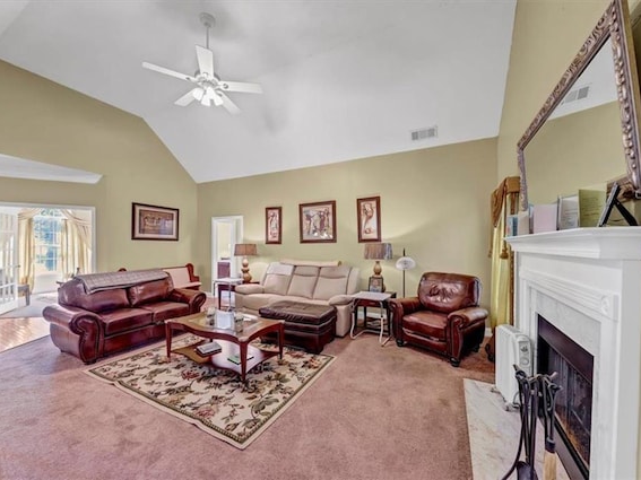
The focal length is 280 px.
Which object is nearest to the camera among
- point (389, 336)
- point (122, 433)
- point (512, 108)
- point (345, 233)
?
point (122, 433)

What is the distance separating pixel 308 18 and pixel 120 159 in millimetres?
4616

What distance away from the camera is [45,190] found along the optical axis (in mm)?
5100

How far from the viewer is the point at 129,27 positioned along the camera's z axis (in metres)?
3.43

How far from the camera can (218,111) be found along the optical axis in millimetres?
5139

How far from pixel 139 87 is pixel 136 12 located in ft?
5.87

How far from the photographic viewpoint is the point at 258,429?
2026 mm

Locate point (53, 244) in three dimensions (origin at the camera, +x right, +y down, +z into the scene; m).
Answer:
(-7.16, 0.13, 7.65)

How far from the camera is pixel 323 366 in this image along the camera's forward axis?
308cm

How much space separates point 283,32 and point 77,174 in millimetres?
4470

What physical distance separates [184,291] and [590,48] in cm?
491

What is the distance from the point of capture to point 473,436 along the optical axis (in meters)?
1.94

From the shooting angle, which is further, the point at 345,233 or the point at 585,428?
the point at 345,233

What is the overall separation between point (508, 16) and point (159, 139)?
6.40m

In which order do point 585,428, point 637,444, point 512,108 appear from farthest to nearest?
point 512,108
point 585,428
point 637,444

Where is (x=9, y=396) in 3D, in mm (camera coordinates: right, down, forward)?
(-2657, 1346, 2438)

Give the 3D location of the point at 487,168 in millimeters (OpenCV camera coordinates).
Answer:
(2449, -1038, 4150)

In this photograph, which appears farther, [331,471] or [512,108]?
[512,108]

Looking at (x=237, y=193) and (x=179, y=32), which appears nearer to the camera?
(x=179, y=32)

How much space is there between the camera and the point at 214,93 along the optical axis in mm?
3311

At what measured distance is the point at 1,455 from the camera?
1789 millimetres

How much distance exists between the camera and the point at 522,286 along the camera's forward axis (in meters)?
2.38

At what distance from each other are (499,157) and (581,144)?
2.76 metres
